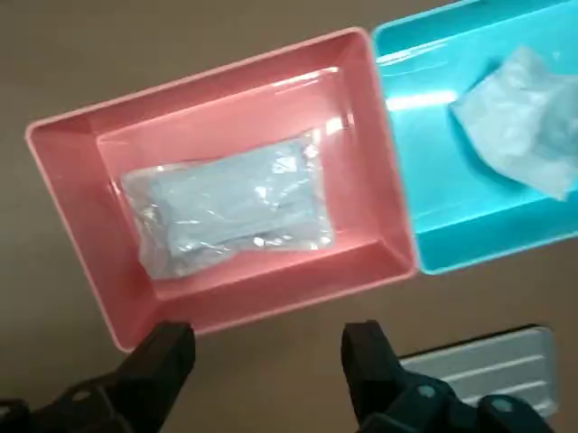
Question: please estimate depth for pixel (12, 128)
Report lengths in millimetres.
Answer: The camera is 401 mm from pixel (12, 128).

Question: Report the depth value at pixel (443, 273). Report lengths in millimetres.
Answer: 452 mm from the camera.

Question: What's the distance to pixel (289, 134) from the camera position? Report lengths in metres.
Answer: It's 0.412 m away.

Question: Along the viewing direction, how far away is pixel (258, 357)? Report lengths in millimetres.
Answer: Roughly 469 mm from the viewpoint.

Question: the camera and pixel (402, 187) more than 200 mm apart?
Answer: Yes

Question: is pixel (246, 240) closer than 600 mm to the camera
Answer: Yes

